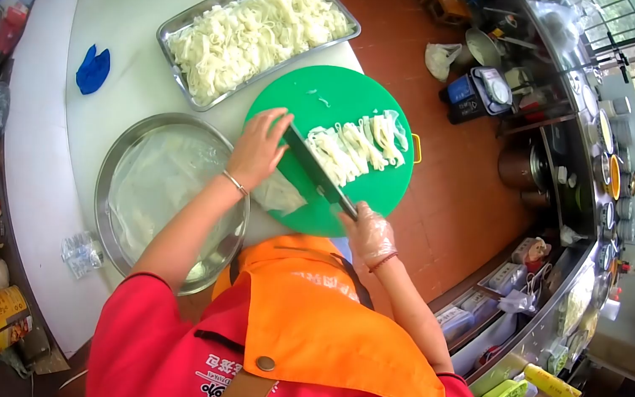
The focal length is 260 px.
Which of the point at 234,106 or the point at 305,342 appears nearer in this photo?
the point at 305,342

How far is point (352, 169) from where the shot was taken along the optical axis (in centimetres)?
58.1

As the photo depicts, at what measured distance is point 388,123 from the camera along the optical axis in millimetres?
607

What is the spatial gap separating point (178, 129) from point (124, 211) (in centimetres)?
25.4

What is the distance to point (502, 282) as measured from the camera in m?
1.309

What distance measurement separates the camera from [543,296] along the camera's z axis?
1067 mm

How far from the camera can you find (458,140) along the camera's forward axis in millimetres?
1509

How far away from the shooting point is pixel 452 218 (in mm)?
1535

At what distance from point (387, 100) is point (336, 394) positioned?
2.054 feet

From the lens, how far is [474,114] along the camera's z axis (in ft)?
4.318

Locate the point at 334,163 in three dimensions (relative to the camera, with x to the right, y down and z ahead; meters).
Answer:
(0.036, -0.078, 0.570)

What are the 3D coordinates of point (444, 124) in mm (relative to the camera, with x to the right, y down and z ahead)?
(813, -488, 1484)

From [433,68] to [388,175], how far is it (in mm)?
1376

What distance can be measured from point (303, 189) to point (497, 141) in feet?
5.432

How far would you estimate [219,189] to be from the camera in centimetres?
41.0

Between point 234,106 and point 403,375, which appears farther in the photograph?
point 234,106

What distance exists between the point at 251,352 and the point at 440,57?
6.202ft

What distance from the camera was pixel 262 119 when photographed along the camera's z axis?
42.7 cm

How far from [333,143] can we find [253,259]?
307mm

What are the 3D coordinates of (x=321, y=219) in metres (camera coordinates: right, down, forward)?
(0.010, 0.046, 0.575)
